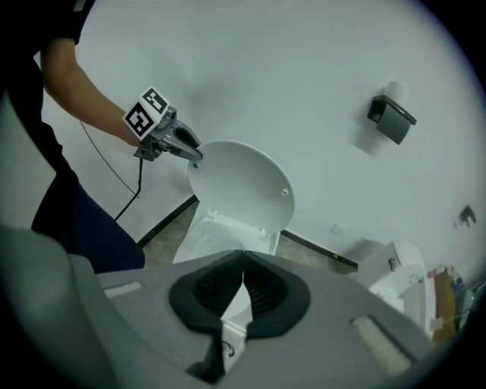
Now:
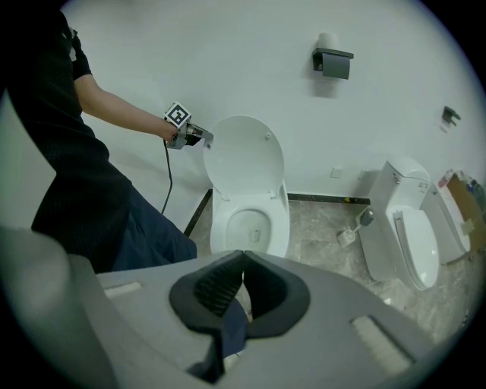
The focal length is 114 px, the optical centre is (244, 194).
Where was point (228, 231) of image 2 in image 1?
[198, 254]
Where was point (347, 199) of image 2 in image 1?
[335, 256]
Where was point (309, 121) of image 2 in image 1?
[336, 169]
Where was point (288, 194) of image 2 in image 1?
[281, 232]
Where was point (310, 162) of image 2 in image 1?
[317, 209]
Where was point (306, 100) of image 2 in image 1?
[343, 145]
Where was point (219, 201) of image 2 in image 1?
[201, 217]
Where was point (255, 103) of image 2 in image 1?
[288, 124]
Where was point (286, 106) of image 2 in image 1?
[320, 142]
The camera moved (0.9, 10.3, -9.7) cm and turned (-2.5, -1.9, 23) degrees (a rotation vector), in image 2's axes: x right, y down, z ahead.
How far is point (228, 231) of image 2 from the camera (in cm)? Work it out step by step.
Match in image 1: (198, 254)
Lens distortion: too large to triangulate
Depth: about 54.8 cm
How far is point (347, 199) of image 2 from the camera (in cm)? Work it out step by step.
Match in image 1: (335, 256)
Lens distortion: too large to triangulate
Depth: about 87.7 cm
